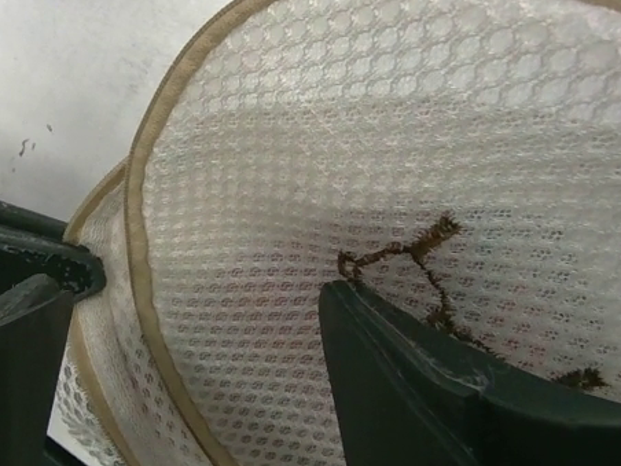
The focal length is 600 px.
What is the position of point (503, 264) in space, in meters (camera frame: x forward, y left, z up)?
(0.134, -0.040, -0.007)

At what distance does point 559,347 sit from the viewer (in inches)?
5.31

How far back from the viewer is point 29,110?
258mm

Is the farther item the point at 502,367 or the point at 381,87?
the point at 381,87

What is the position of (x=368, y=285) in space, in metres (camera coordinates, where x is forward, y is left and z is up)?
(0.146, -0.013, -0.012)

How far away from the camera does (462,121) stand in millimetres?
127

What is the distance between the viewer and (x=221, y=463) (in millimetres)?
162

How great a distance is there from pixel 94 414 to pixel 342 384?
3.41 inches

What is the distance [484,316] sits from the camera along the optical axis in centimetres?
13.8

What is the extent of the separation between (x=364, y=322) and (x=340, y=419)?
0.106ft

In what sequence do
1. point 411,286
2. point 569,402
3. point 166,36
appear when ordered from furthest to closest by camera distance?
point 166,36 > point 411,286 > point 569,402

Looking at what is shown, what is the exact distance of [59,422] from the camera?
255 mm

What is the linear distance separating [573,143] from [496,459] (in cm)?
7.4

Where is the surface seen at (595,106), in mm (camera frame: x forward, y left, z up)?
(120, -52, 23)

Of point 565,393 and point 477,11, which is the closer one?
point 565,393

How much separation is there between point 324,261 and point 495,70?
0.056 metres

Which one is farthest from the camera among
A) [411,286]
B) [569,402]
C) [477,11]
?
[411,286]

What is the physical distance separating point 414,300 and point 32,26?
0.727 feet

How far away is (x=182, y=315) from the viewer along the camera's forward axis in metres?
0.162

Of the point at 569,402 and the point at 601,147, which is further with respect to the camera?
the point at 601,147

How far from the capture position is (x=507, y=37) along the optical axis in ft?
0.394

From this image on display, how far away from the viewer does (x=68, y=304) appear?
0.147m

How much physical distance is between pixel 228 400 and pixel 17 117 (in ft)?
0.591
